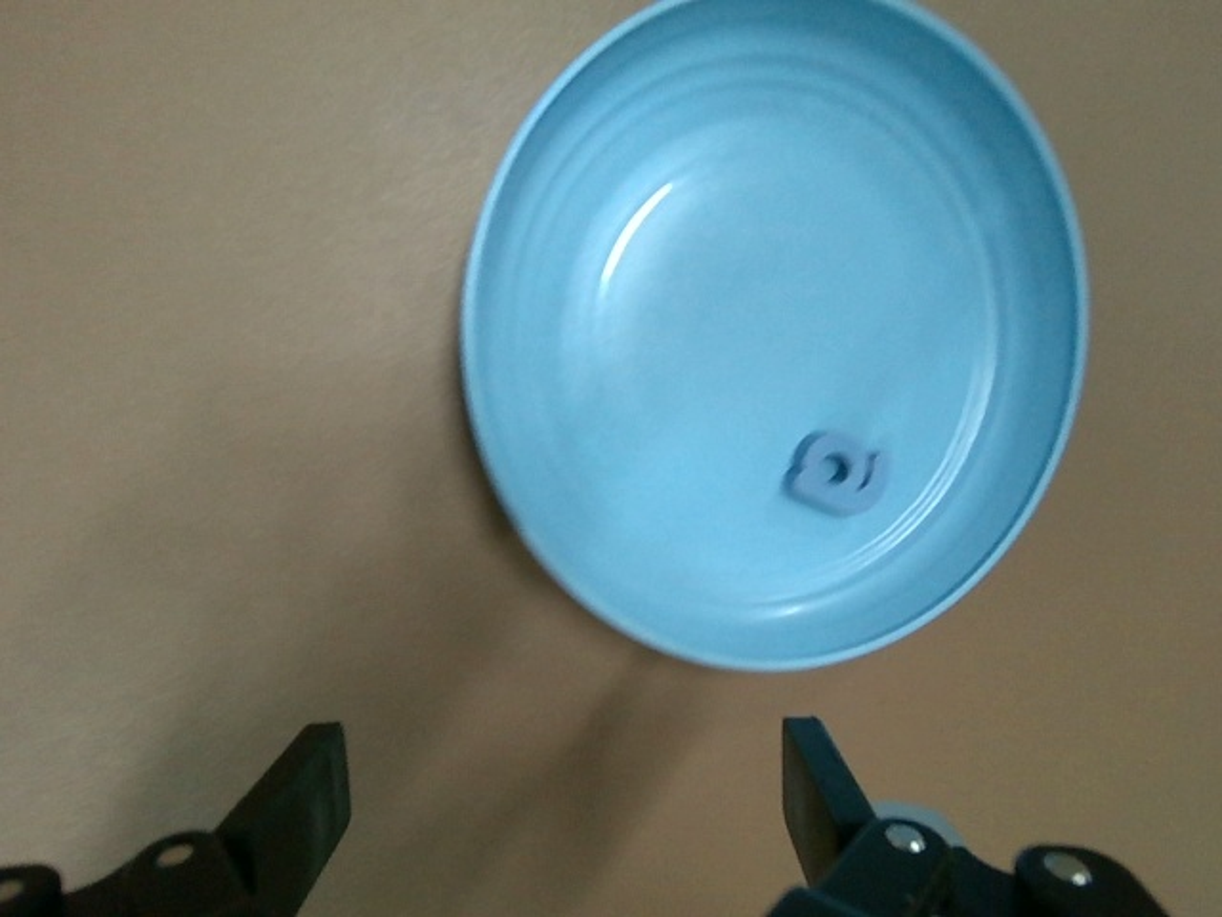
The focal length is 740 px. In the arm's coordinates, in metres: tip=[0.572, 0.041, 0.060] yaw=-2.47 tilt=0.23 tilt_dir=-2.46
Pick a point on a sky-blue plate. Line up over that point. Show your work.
Sky-blue plate: pixel (778, 224)
Where the gripper would land: (530, 633)
Gap right in the picture ≈ 0.078 m
Gap up in the picture ≈ 0.124 m
Picture right, in the arm's axes = (cos(yaw), sin(yaw)) = (cos(-2.47), sin(-2.47)) = (-0.783, -0.622)
Picture up, in the arm's axes = (-sin(yaw), cos(yaw)) = (0.622, -0.783)
Move = gap right × picture right + gap up × picture up = 0.078 × (-0.783, -0.622) + 0.124 × (0.622, -0.783) = (0.016, -0.146) m
Goal = tip + move = (0.572, 0.041) + (0.016, -0.146) = (0.588, -0.105) m
Length of the move = √(0.016² + (-0.146)²) = 0.147 m
Lined up to begin with (within 0.02 m)? 0.147 ≥ 0.02, so no
